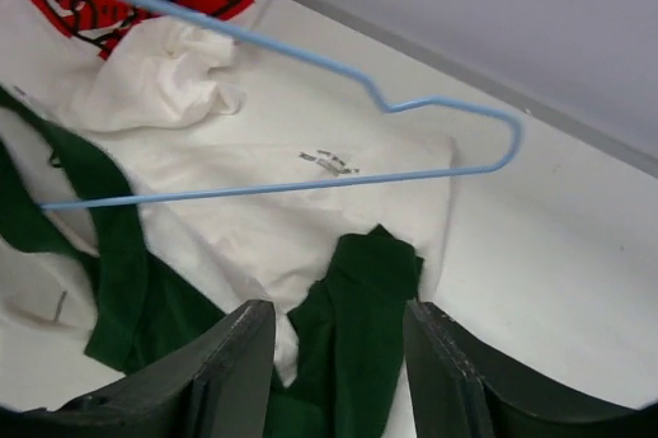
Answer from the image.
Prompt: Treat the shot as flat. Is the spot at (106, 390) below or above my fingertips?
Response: below

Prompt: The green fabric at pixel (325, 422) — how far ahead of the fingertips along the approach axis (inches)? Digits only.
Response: 2.0

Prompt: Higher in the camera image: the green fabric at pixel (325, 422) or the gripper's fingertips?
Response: the gripper's fingertips

